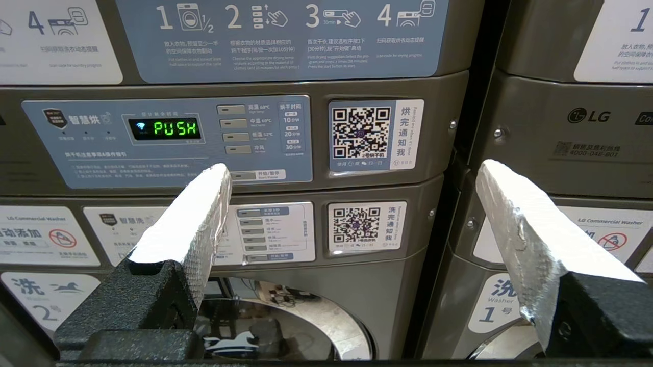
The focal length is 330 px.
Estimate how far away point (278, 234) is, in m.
0.43
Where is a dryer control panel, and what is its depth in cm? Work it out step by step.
Location: (169, 138)
Edges: (44, 145), (310, 139)
Span in the image = √((310 - 44)² + (145 - 139)²) = 266 px
Actual span ≈ 27.9 cm
Distance from the camera = focal length · actual span / span in the image = 330 · 27.9 / 266 = 34.6 cm
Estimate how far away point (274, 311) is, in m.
0.55
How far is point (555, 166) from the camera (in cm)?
36.6
